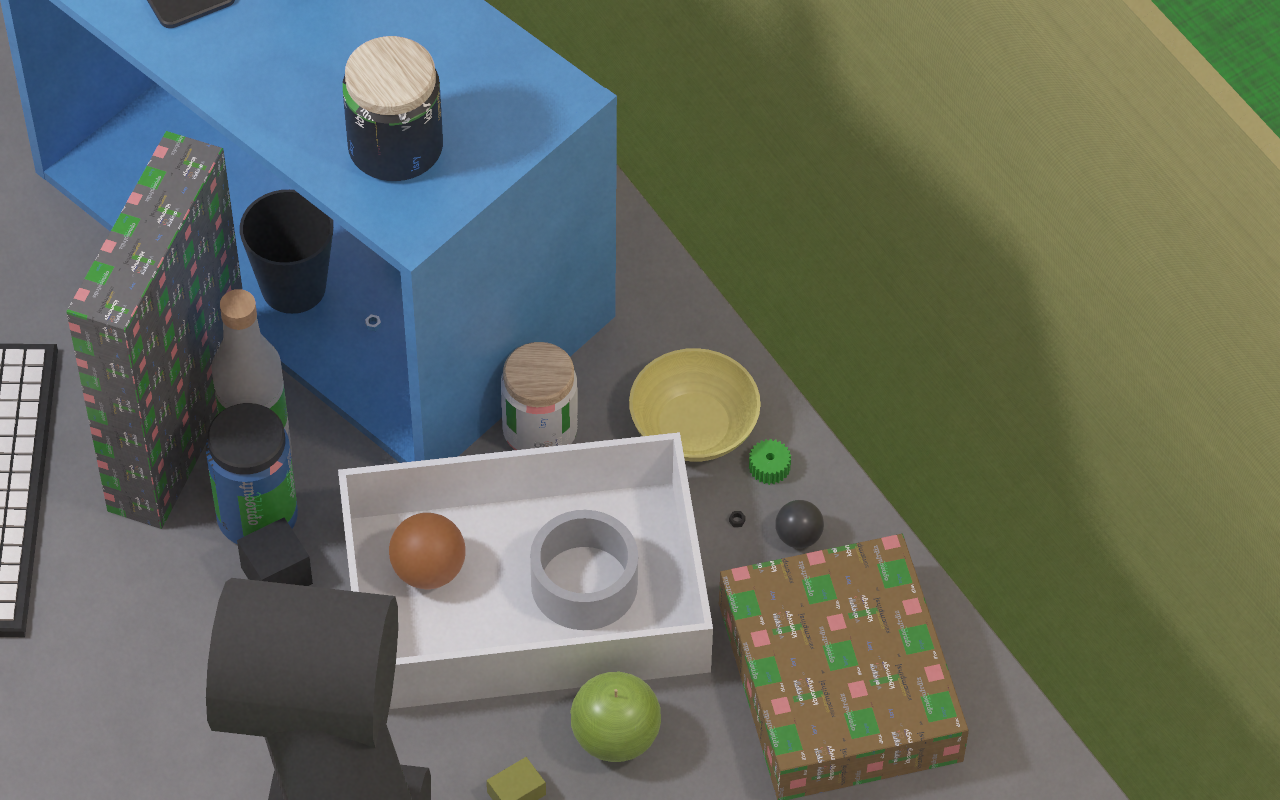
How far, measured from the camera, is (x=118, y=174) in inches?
139.16

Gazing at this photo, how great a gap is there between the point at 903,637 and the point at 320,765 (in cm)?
71.4

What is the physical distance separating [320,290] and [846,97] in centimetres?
63.4

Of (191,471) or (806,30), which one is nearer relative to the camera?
(191,471)

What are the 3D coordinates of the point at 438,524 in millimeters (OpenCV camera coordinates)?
(-174, 108, 3262)

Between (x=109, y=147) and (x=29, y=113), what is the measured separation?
0.359 ft

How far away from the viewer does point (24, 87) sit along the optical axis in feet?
11.261

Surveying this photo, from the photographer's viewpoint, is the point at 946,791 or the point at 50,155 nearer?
the point at 946,791

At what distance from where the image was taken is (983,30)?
3.436 meters

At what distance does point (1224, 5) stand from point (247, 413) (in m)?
1.786

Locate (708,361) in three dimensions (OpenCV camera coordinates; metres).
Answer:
(0.062, -0.035, 3.407)

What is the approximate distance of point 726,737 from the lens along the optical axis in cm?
322.4

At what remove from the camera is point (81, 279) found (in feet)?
11.428

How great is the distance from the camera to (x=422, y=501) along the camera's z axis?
333.1cm

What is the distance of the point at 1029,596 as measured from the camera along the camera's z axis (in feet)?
13.013

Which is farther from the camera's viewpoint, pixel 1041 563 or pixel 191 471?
pixel 1041 563

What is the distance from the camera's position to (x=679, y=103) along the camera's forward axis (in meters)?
4.180

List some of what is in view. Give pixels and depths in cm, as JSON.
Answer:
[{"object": "block", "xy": [517, 783], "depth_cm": 317.2}]
